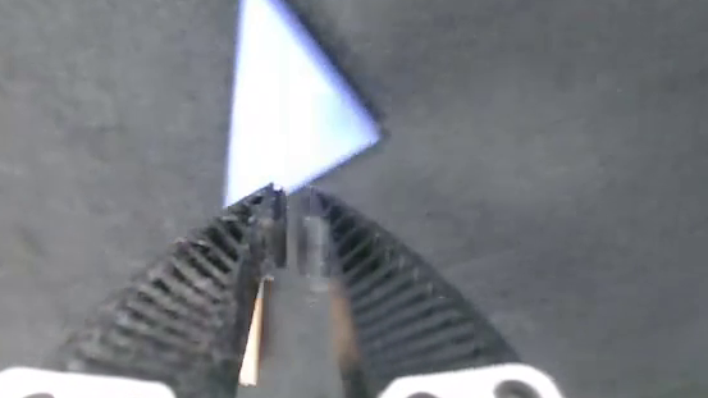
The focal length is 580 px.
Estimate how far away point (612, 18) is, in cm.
14.0
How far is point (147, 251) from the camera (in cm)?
17.2
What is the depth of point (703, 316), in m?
0.176
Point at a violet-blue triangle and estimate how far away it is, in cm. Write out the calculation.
Position in the image: (292, 96)
Edges: (231, 87), (358, 97)
Size in the image = sqrt((358 - 231)**2 + (97 - 87)**2) = 127 px
Physical size ~ 3.3 cm
Distance from the camera = focal length * physical size / size in the image = 580 * 3.3 / 127 = 15.1 cm
